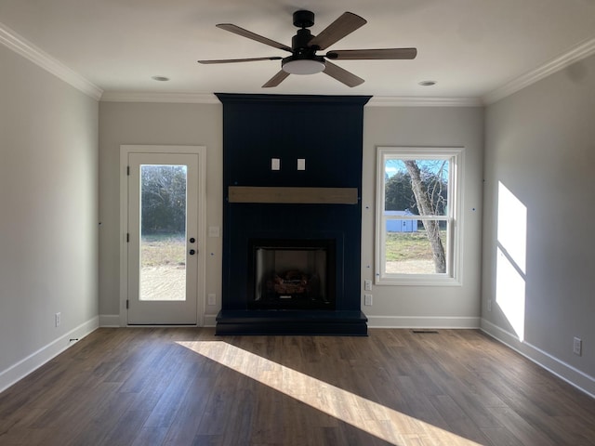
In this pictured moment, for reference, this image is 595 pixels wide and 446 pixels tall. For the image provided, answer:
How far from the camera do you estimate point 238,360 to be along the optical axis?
359 centimetres

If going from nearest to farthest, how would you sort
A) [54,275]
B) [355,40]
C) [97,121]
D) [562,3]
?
[562,3] → [355,40] → [54,275] → [97,121]

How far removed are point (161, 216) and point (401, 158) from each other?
292 cm

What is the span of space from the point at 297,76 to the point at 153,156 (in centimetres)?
192

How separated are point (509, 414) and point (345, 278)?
229cm

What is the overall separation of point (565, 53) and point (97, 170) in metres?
4.72

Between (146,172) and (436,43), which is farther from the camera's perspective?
(146,172)

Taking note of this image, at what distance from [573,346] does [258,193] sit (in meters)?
3.27

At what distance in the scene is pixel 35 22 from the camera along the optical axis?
9.14ft

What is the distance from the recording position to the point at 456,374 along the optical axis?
3.32 metres

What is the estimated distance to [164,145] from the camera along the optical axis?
4.57 meters

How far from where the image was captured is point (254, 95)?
4527 millimetres

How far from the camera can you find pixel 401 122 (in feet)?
15.3

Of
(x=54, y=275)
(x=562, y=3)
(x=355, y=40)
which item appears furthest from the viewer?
(x=54, y=275)

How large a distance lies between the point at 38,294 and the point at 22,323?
297mm

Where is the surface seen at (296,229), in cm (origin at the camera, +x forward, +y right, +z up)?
(464, -2, -8)

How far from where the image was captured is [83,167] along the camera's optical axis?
4.18 m

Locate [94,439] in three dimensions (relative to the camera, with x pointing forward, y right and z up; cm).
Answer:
(233, -120, -128)

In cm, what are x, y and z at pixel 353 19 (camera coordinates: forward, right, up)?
(209, 30, 107)

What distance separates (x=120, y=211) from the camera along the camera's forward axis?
15.0 feet

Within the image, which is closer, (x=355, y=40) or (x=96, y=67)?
(x=355, y=40)

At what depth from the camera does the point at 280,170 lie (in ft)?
15.1
